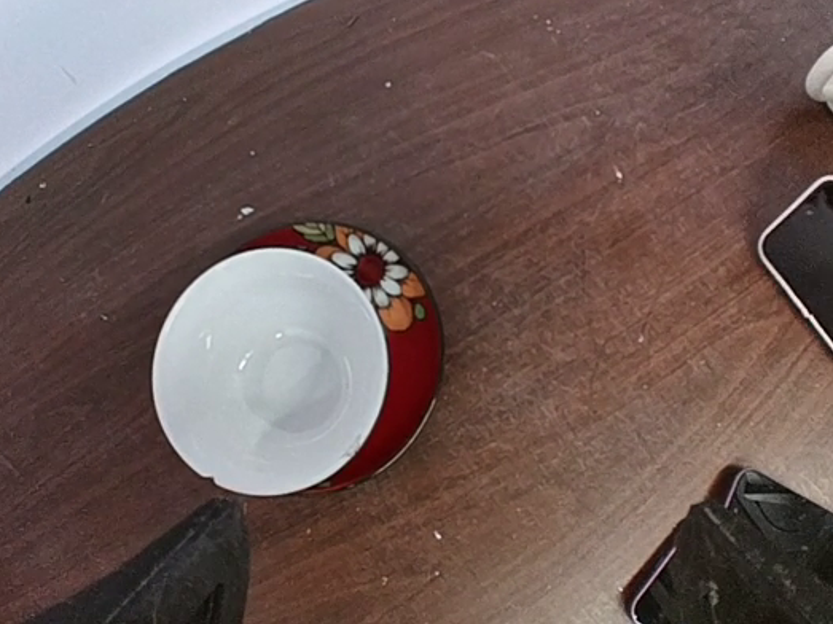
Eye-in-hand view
1. Relative to the black phone at pixel (829, 249), does the gripper go toward or away from it when sliding slightly right in the camera's view?
toward
2. Suppose a sheet of paper hides the photo's right half. Would most of the black phone at pixel (829, 249) be hidden?
yes
